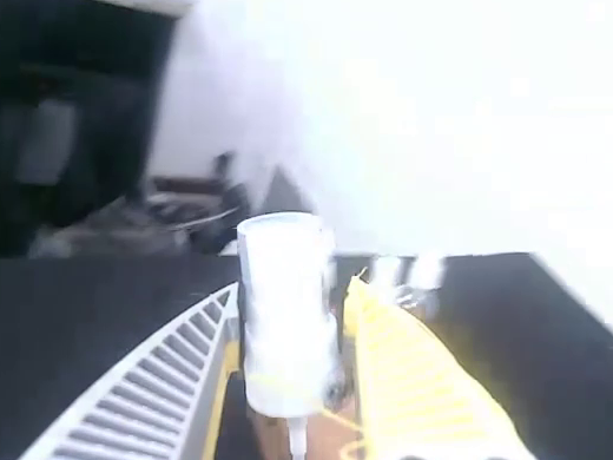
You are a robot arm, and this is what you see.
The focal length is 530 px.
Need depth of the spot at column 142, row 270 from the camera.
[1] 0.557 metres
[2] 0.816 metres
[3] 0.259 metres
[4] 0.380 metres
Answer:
[1]
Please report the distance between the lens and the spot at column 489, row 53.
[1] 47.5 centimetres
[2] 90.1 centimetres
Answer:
[2]
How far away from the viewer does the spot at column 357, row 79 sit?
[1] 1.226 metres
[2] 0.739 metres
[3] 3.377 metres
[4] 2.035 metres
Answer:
[1]
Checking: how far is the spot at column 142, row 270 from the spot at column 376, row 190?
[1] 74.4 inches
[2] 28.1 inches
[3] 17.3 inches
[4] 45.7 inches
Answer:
[2]
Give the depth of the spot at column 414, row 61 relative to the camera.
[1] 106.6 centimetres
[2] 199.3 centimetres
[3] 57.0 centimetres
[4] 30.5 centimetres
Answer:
[1]
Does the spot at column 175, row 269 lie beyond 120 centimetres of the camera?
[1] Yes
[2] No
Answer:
[2]
